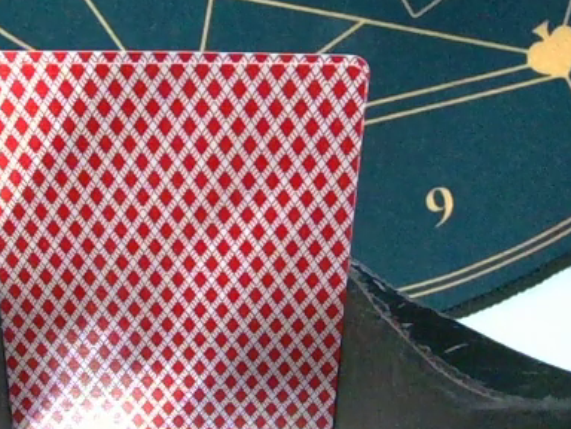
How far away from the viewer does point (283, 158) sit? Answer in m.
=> 0.107
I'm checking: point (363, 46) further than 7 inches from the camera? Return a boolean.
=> true
